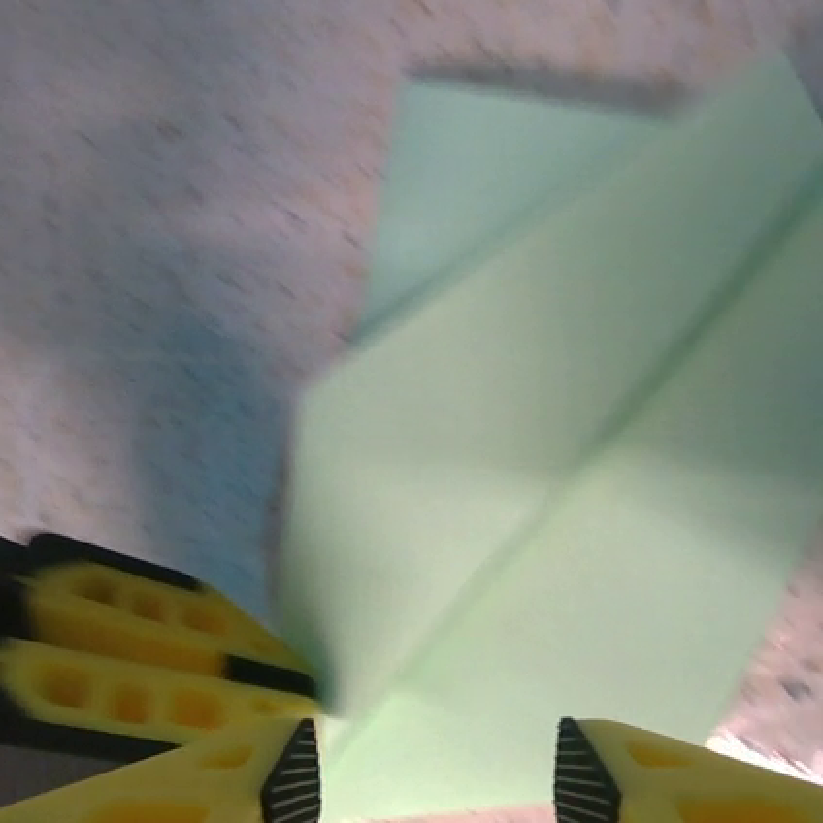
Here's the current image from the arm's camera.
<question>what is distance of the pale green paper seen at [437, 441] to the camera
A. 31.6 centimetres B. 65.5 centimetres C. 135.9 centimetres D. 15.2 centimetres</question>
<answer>D</answer>
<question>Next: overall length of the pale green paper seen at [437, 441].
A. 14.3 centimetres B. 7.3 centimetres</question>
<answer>A</answer>
